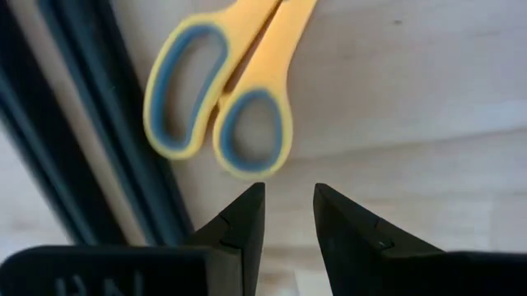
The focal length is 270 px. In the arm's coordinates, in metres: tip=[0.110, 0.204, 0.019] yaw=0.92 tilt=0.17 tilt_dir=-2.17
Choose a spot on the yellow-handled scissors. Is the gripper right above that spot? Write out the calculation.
Yellow-handled scissors: pixel (236, 23)
Spot straight below the gripper: (296, 166)
Error right in the image: about -0.025 m
Error up in the image: about 0.066 m
Image right, in the arm's axes = (cos(yaw), sin(yaw)) = (cos(0.92), sin(0.92)) = (0.606, 0.796)
Image up, in the arm's axes = (-sin(yaw), cos(yaw)) = (-0.796, 0.606)
Move = error right * image right + error up * image up = -0.025 * (0.606, 0.796) + 0.066 * (-0.796, 0.606) = (-0.068, 0.020) m
Target = tip + move = (0.110, 0.204) + (-0.068, 0.020) = (0.042, 0.224) m
Length of the move = sqrt((-0.068)^2 + 0.020^2) = 0.071 m
Lined up (within 0.02 m)? 0.071 >= 0.02, so no
